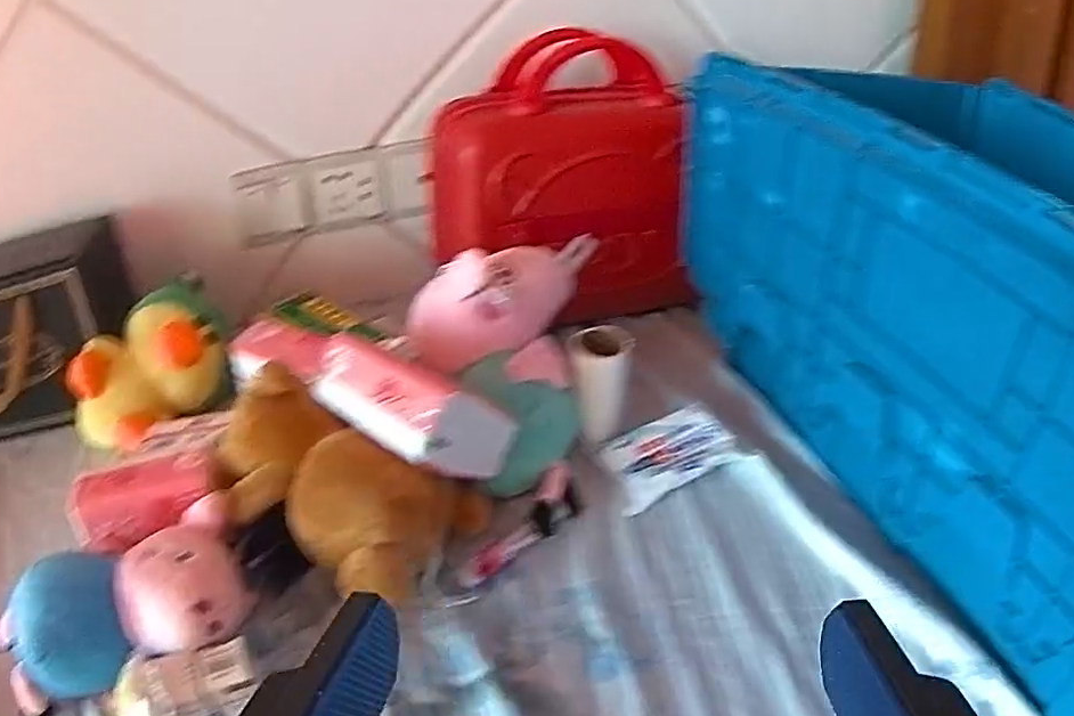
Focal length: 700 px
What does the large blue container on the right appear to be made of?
It appears to be made of rigid plastic.
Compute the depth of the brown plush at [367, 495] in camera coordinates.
402 mm
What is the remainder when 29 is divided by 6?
The remainder is 5.
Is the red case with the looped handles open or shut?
Shut
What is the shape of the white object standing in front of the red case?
A hollow cylinder
